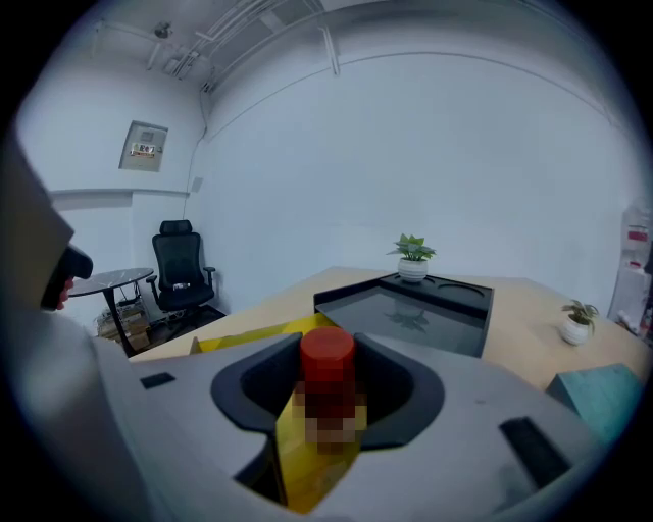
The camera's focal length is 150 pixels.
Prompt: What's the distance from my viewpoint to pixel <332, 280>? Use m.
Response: 0.570 m.

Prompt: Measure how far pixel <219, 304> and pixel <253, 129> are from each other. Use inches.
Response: 70.2 in.

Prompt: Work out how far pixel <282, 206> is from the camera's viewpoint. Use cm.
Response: 95.3 cm.

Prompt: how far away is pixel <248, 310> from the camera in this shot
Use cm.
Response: 33.4 cm.

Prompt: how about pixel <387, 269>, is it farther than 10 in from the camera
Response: Yes.

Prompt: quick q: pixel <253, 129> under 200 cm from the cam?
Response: Yes.

